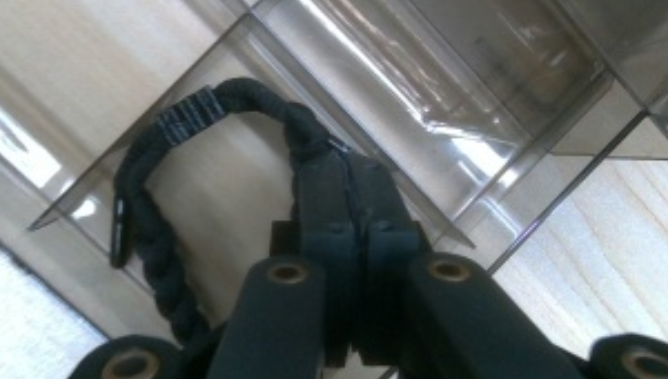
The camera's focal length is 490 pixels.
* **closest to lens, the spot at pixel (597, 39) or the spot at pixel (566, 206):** The spot at pixel (597, 39)
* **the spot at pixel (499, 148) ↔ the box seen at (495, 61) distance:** 23 millimeters
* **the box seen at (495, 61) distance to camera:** 127 millimeters
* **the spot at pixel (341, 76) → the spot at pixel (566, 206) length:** 71 millimeters
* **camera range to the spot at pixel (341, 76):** 118 millimeters
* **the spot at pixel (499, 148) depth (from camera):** 130 millimeters
